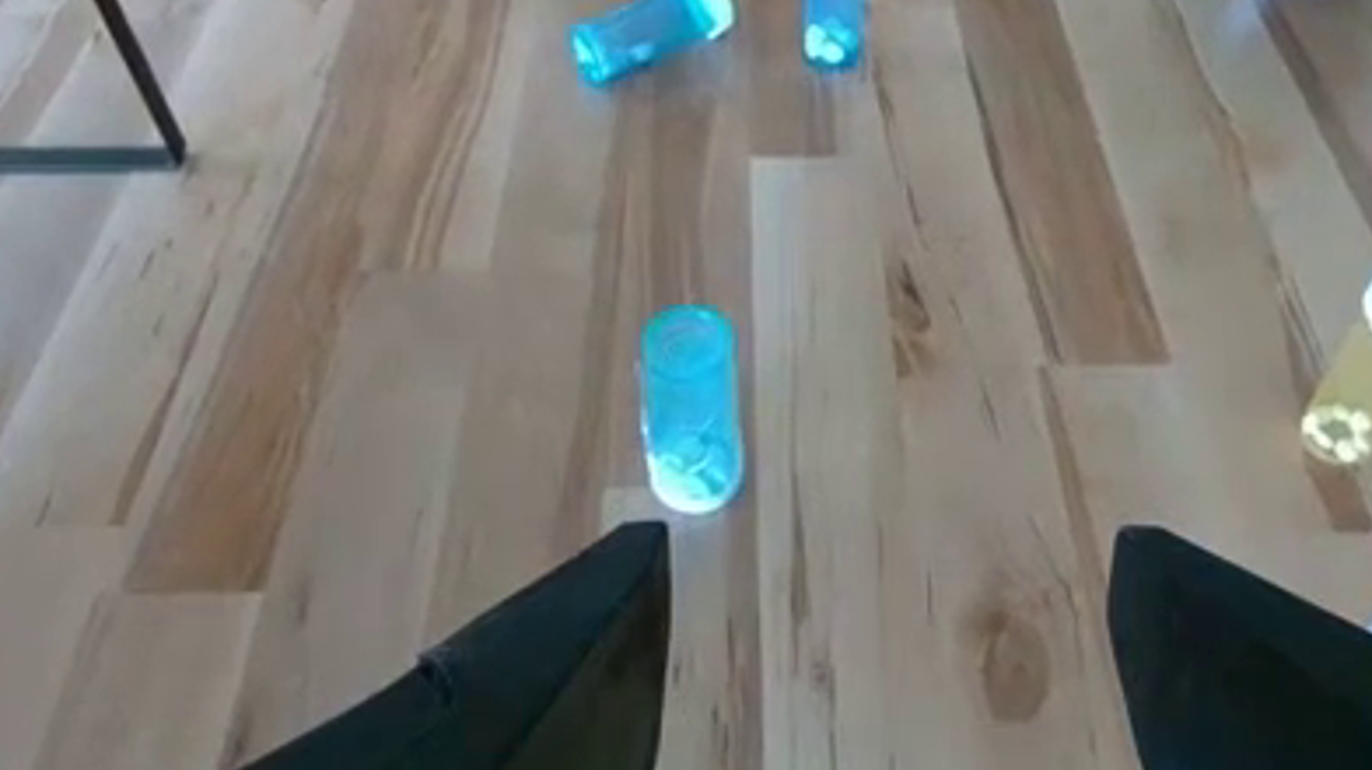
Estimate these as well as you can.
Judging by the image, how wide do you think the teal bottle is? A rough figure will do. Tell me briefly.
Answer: It's about 1 inch across.
